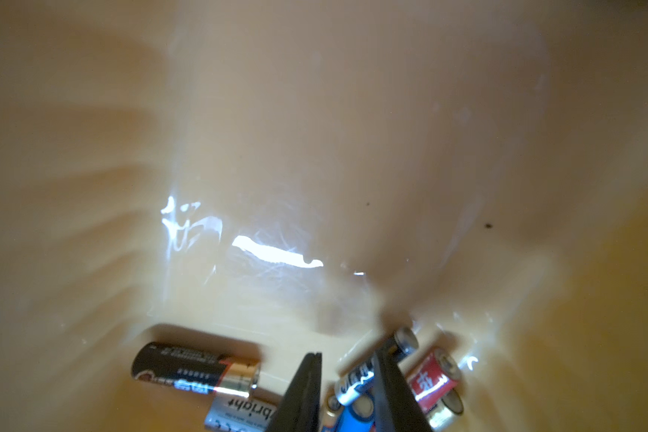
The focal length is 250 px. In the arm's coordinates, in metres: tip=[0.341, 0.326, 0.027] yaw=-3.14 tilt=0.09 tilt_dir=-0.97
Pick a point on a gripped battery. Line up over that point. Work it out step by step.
Gripped battery: at (235, 419)
Going straight down, the gripper lands at: (346, 338)
Error right in the image ≈ -0.049 m
Error up in the image ≈ -0.038 m
Image right, in the arm's axes = (cos(yaw), sin(yaw)) = (cos(-3.14), sin(-3.14)) = (-1.000, -0.002)
Image up, in the arm's axes = (-sin(yaw), cos(yaw)) = (0.002, -1.000)
Move = error right × image right + error up × image up = -0.049 × (-1.000, -0.002) + (-0.038) × (0.002, -1.000) = (0.049, 0.038) m
New position = tip + move = (0.341, 0.326) + (0.049, 0.038) = (0.390, 0.364) m
Length of the move = √(0.049² + 0.038²) = 0.062 m
Already lined up (within 0.02 m)? 0.062 ≥ 0.02, so no
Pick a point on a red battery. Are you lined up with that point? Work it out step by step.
Red battery: at (435, 377)
Going straight down, the gripper lands at: (346, 338)
Error right in the image ≈ 0.036 m
Error up in the image ≈ -0.007 m
Image right, in the arm's axes = (cos(yaw), sin(yaw)) = (cos(-3.14), sin(-3.14)) = (-1.000, -0.002)
Image up, in the arm's axes = (-sin(yaw), cos(yaw)) = (0.002, -1.000)
Move = error right × image right + error up × image up = 0.036 × (-1.000, -0.002) + (-0.007) × (0.002, -1.000) = (-0.036, 0.007) m
New position = tip + move = (0.341, 0.326) + (-0.036, 0.007) = (0.305, 0.333) m
Length of the move = √((-0.036)² + 0.007²) = 0.037 m
Lined up (within 0.02 m)? 0.037 ≥ 0.02, so no
